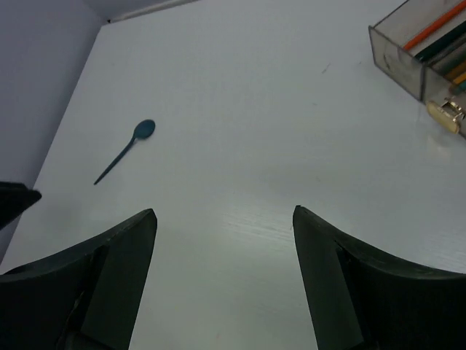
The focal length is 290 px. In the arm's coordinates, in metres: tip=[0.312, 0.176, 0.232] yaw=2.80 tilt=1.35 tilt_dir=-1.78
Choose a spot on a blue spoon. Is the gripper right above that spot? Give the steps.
Blue spoon: at (144, 129)
Going straight down, the gripper lands at: (327, 264)
Error right in the picture: about -0.293 m
Error up in the picture: about 0.263 m
Picture right, in the arm's axes = (cos(yaw), sin(yaw)) = (cos(2.80), sin(2.80)) = (-0.942, 0.335)
Picture up, in the arm's axes = (-sin(yaw), cos(yaw)) = (-0.335, -0.942)
Move = error right * picture right + error up * picture up = -0.293 * (-0.942, 0.335) + 0.263 * (-0.335, -0.942) = (0.188, -0.346) m
Target = tip + move = (0.312, 0.176) + (0.188, -0.346) = (0.500, -0.170) m
Distance to move = sqrt(0.188^2 + (-0.346)^2) = 0.394 m
Lined up (within 0.02 m)? 0.394 >= 0.02, so no
